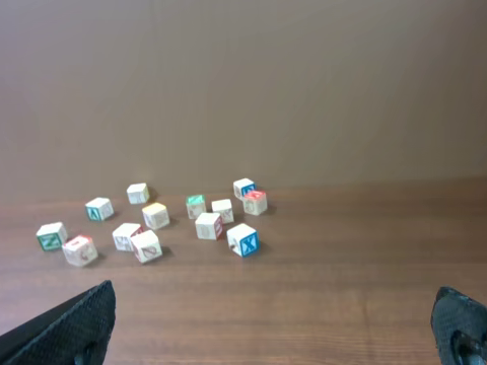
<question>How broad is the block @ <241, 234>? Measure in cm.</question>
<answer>4.2 cm</answer>
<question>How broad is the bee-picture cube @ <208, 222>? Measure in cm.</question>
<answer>3.8 cm</answer>
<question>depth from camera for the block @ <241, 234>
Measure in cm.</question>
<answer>44.9 cm</answer>
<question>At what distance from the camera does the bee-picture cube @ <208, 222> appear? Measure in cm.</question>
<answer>49.4 cm</answer>
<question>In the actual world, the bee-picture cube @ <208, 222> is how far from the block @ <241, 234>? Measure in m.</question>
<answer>0.072 m</answer>
